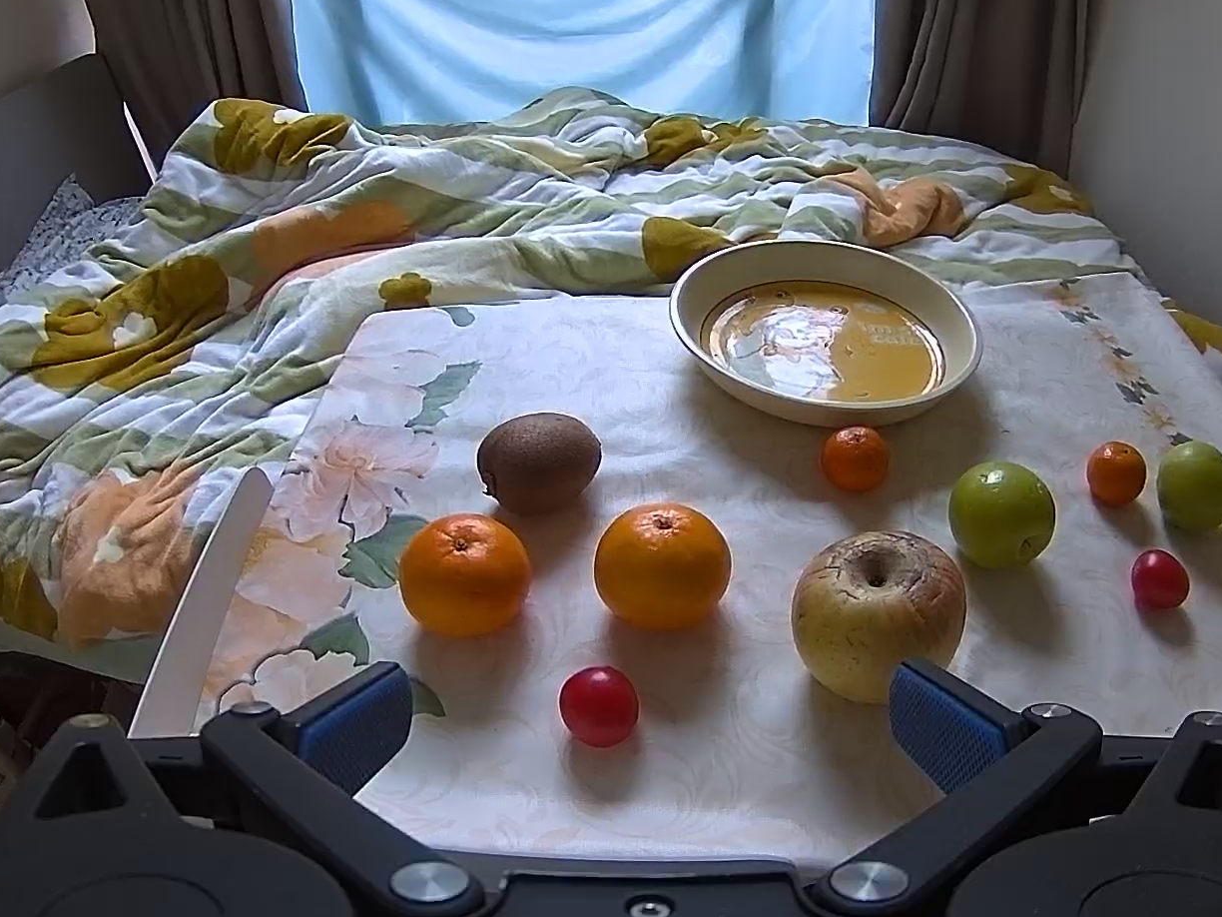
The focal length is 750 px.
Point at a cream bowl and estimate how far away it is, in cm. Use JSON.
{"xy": [747, 267], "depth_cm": 50.9}
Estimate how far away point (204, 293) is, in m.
0.88
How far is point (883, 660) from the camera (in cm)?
25.8
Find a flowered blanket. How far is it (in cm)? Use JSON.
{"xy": [53, 478], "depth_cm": 67.3}
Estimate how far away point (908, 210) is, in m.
0.99
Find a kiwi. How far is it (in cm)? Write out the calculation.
Position in the image: (536, 460)
Opposite edges: (483, 481), (599, 442)
Span in the image = sqrt((599 - 483)**2 + (481 - 442)**2) = 122 px
True span ~ 6.1 cm
Depth = focal length * true span / span in the image = 750 * 6.1 / 122 = 37.5 cm
